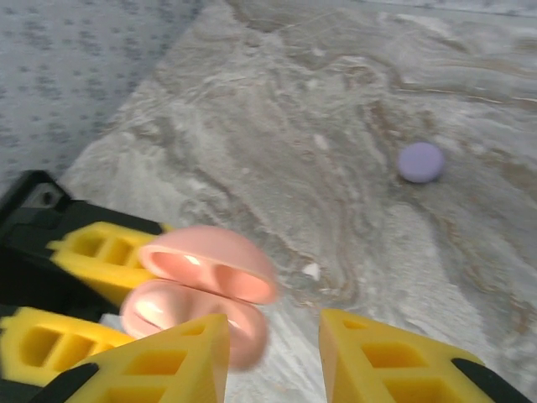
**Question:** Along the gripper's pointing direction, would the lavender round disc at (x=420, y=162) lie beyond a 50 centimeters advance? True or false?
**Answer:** false

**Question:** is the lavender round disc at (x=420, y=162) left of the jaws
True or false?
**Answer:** false

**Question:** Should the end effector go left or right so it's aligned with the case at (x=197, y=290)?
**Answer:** left

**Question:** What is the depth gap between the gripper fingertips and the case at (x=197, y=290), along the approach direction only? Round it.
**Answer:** 2 centimeters

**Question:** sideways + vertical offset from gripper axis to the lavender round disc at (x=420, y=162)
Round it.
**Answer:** right: 17 centimeters and down: 5 centimeters

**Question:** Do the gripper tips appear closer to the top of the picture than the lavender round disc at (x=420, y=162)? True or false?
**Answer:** false

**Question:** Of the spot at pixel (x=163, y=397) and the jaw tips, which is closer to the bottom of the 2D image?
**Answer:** the spot at pixel (x=163, y=397)

